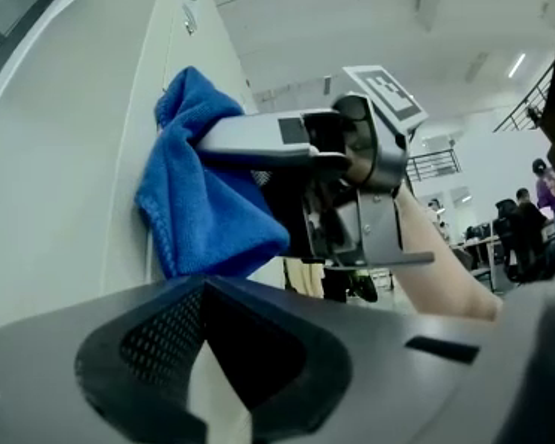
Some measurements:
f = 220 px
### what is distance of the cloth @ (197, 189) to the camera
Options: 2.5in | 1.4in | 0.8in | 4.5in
4.5in

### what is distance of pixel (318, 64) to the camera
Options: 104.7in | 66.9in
66.9in

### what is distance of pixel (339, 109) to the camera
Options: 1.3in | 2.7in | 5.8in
5.8in

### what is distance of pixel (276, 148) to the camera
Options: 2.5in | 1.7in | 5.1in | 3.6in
5.1in

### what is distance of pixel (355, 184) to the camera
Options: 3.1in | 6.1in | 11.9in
6.1in

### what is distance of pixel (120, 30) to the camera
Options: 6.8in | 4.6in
4.6in

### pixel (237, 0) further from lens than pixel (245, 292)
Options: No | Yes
Yes

